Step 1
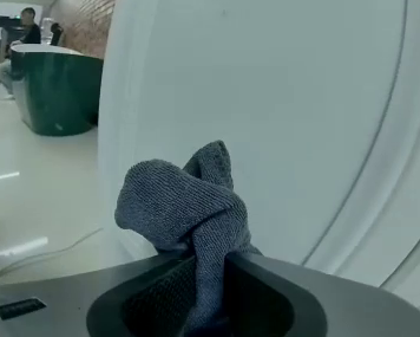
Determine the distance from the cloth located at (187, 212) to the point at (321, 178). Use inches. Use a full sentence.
The cloth located at (187, 212) and the point at (321, 178) sit about 3.1 in from each other.
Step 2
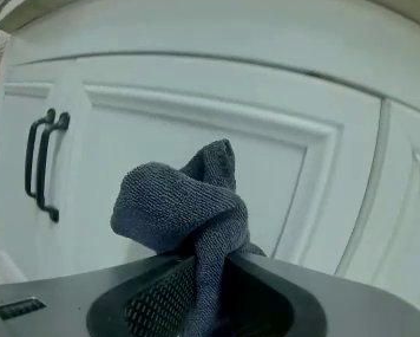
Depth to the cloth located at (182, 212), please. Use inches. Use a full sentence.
The cloth located at (182, 212) lies at roughly 3.6 in from the camera.
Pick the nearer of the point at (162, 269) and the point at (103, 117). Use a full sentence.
Between the point at (162, 269) and the point at (103, 117), the one closer to the camera is the point at (162, 269).
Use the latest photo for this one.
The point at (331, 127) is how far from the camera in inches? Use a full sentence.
The camera is separated from the point at (331, 127) by 4.1 in.
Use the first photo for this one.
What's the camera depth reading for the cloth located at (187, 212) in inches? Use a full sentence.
The distance from the camera to the cloth located at (187, 212) is 3.7 in.
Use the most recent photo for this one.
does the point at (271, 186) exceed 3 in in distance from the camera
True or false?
true
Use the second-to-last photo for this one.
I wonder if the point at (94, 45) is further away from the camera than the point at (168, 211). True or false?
true
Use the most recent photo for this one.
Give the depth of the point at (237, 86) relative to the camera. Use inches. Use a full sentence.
Seen from the camera, the point at (237, 86) lies at a depth of 4.6 in.
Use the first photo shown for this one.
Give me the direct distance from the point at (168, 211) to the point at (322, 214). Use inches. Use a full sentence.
Taking depth into account, the point at (168, 211) and the point at (322, 214) are 3.5 in apart.
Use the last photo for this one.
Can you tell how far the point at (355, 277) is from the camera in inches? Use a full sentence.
The point at (355, 277) sits 4.1 in from the camera.
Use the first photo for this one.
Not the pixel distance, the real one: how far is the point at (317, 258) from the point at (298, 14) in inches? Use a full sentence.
distance from the point at (317, 258) to the point at (298, 14) is roughly 5.9 in
